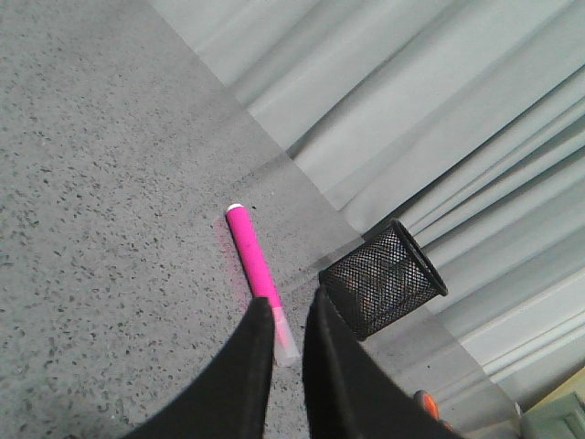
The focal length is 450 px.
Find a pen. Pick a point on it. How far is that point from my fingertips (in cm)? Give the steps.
Where the fingertips would meet: pixel (291, 329), depth: about 11.6 cm
Pen: pixel (251, 251), depth: about 32.4 cm
Ahead = object depth - fingertip depth = 32.4 - 11.6 = 20.8 cm
Right of the fingertips: about -2.9 cm
Down from the fingertips: about 0.3 cm
Straight-line distance = sqrt(ahead^2 + right^2 + down^2) = sqrt(20.8^2 + (-2.9)^2 + 0.3^2) = 21.0 cm
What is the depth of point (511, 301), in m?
0.97
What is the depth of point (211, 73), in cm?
59.4
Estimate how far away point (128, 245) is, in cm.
22.9
